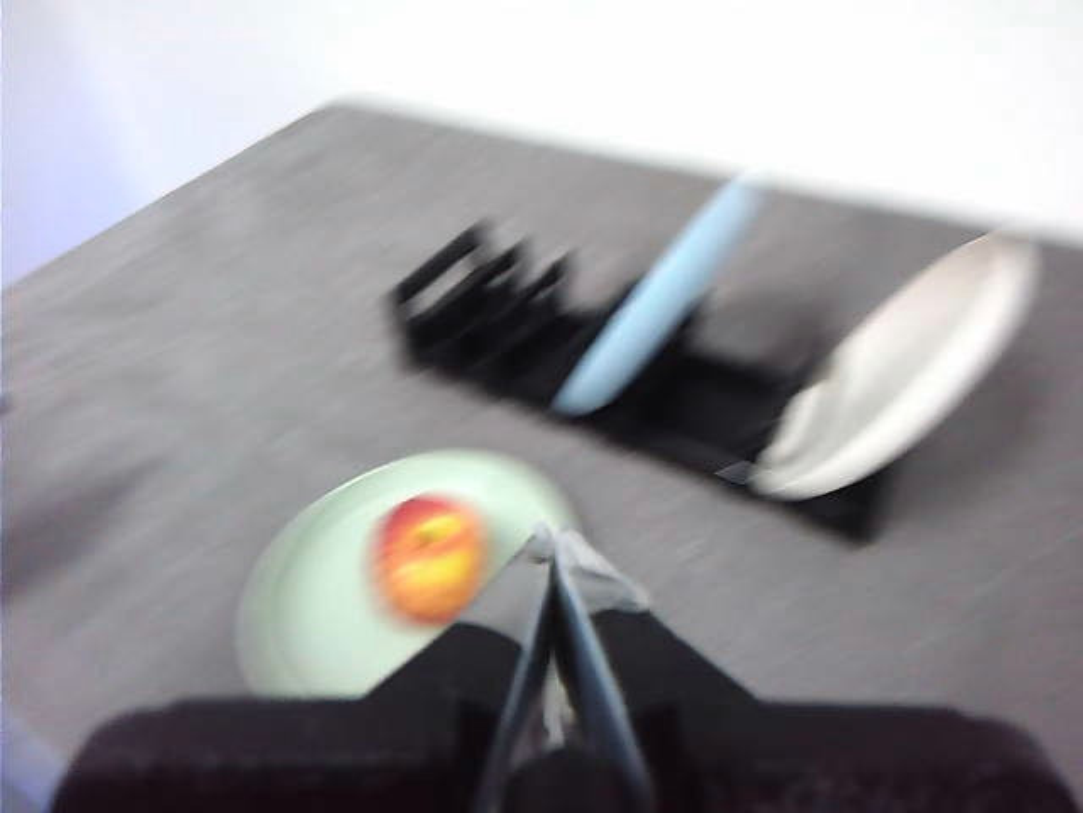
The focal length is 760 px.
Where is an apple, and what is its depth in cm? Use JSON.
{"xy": [430, 542], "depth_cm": 44.1}
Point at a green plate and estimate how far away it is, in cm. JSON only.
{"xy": [317, 634], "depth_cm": 48.2}
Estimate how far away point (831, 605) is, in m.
0.468
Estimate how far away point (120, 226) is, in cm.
88.4
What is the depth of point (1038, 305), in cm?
64.9
